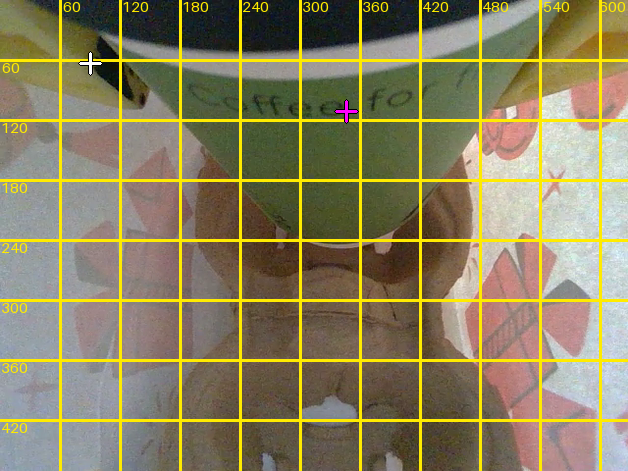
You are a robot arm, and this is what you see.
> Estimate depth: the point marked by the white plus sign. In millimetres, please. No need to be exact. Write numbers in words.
Sixty-seven millimetres
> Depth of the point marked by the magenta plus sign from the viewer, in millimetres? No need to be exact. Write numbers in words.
Fifty-five millimetres
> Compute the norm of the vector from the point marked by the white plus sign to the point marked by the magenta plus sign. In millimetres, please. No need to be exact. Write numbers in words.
Forty-seven millimetres
